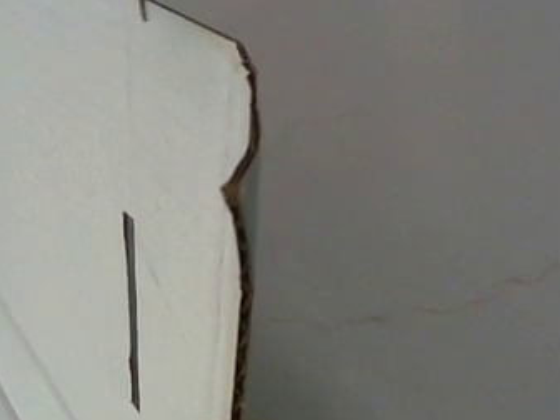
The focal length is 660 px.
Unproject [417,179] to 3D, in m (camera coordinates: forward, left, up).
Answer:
(0.314, -0.064, 0.014)

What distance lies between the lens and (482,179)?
30.5 centimetres

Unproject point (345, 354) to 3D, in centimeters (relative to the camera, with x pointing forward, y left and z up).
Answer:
(27.7, -2.7, -6.0)

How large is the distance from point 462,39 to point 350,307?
0.161m

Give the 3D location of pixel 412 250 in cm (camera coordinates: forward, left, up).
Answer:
(29.5, -5.8, -1.8)

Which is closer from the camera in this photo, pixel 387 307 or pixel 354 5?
pixel 387 307

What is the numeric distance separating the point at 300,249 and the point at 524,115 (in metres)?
0.122

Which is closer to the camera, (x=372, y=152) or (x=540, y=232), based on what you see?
(x=540, y=232)

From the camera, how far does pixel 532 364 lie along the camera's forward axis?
0.837 feet

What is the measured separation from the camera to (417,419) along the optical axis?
0.836 ft

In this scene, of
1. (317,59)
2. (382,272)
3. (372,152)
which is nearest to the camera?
(382,272)

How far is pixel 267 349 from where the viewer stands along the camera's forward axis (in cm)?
28.7

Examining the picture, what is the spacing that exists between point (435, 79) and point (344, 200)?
0.274ft

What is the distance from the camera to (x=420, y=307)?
0.279 meters

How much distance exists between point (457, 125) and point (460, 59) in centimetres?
4.4

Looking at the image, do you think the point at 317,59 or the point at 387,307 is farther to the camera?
the point at 317,59

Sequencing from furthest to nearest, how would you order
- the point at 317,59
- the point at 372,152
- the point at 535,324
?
the point at 317,59, the point at 372,152, the point at 535,324

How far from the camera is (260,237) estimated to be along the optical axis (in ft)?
1.055

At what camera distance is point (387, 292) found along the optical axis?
287 millimetres

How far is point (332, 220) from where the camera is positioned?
31.5cm

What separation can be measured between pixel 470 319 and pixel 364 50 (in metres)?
0.168

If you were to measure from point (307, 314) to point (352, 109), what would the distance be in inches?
4.63

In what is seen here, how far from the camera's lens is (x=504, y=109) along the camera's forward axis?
12.72 inches
